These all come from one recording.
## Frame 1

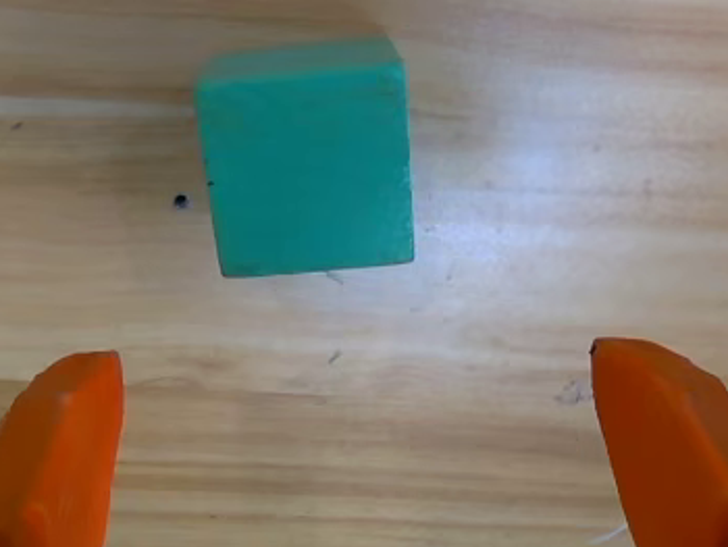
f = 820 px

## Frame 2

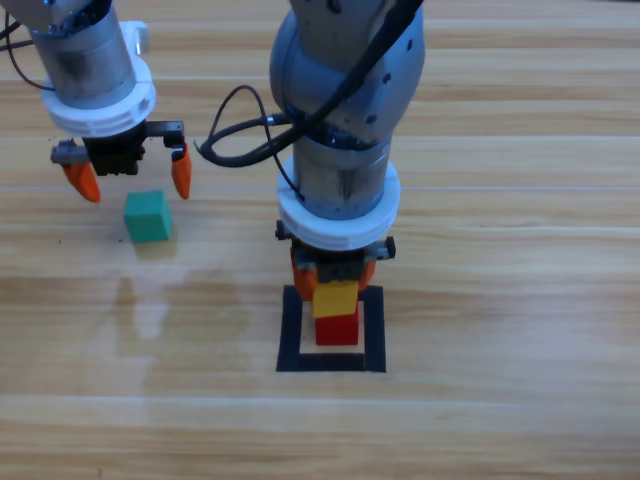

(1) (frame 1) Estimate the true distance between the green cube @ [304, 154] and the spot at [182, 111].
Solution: 51 mm
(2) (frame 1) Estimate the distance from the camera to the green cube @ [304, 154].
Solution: 159 mm
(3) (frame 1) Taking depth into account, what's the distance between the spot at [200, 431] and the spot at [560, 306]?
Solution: 106 mm
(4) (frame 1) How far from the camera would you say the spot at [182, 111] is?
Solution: 196 mm
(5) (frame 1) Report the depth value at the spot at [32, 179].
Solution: 200 mm
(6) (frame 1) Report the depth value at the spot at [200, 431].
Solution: 231 mm
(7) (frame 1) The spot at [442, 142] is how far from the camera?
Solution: 203 mm
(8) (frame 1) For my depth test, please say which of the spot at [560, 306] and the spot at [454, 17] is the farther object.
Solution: the spot at [560, 306]
